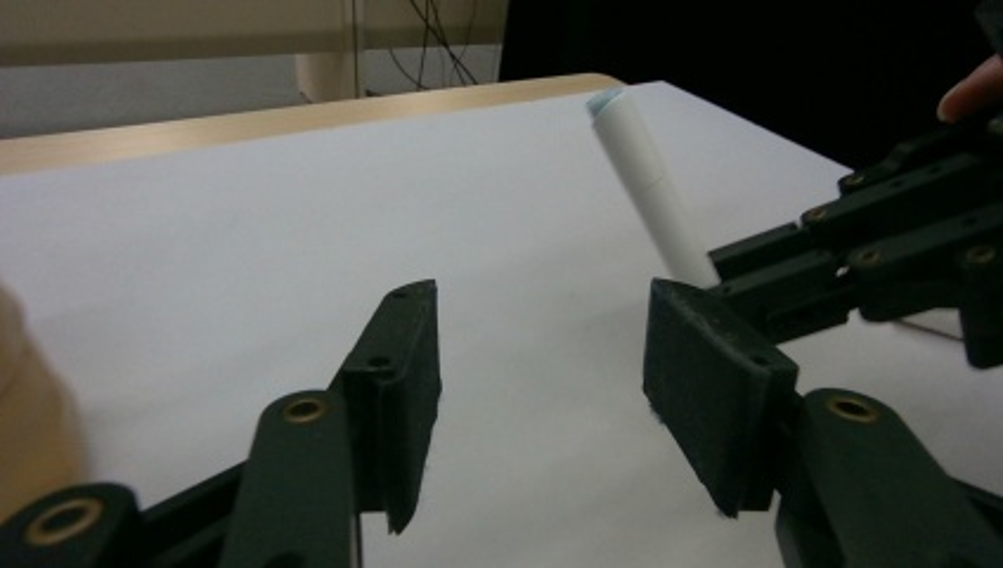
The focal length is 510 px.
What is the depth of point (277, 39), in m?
1.462
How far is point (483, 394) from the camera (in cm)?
22.4
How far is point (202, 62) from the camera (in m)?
2.190
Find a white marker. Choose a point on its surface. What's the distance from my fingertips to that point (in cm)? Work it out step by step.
Where the fingertips would meet: pixel (547, 313), depth ≈ 11.2 cm
White marker: pixel (618, 124), depth ≈ 13.8 cm
Forward = object depth - fingertip depth = 13.8 - 11.2 = 2.6 cm
Right of the fingertips ≈ 2.2 cm
Down from the fingertips ≈ -5.0 cm
Total distance = √(forward² + right² + down²) = √(2.6² + 2.2² + (-5.0)²) = 6.0 cm
